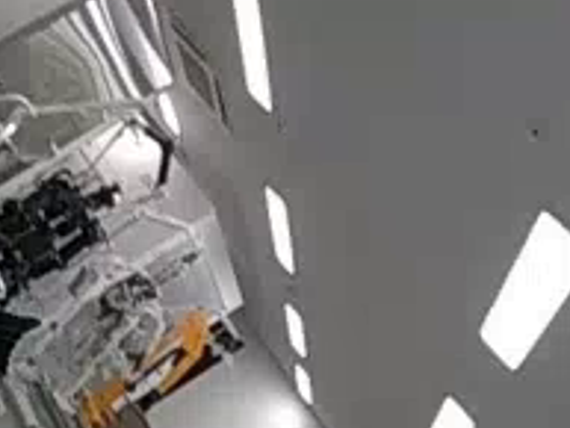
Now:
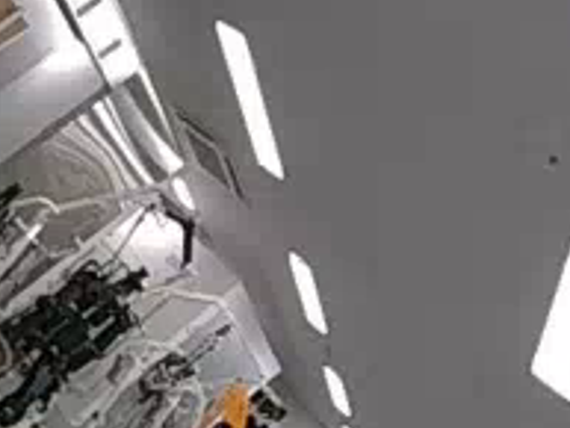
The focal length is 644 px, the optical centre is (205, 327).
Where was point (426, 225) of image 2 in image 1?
[404, 180]
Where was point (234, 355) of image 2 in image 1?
[199, 283]
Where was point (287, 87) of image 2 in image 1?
[288, 15]
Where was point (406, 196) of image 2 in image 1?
[389, 147]
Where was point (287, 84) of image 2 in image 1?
[289, 12]
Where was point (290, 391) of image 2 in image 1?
[250, 325]
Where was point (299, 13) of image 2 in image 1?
out of view
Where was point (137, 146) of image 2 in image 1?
[127, 53]
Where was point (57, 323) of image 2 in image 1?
[23, 228]
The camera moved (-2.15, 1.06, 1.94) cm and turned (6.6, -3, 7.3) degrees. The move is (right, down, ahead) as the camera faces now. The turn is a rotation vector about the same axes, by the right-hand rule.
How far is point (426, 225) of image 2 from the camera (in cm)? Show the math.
In image 1: (404, 180)
Lens distortion: small
With the camera's turn undone = (404, 180) rotated by (-6.6, 3, -7.3) degrees = (421, 228)
Shift in x = 421 - 426 = -5 px, too small to triangulate
Depth by eye ~ 364.8 cm
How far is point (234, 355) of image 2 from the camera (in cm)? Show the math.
In image 1: (199, 283)
Lens distortion: small
With the camera's turn undone = (199, 283) rotated by (-6.6, 3, -7.3) degrees = (232, 356)
Shift in x = 232 - 234 = -2 px, too small to triangulate
Depth by eye ~ 757.5 cm
